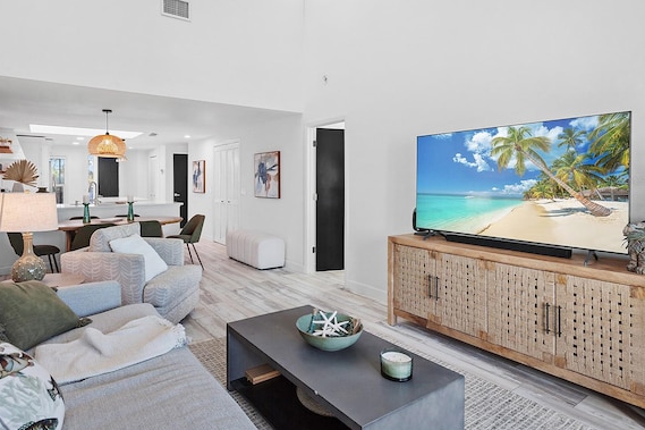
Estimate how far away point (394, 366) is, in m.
1.701
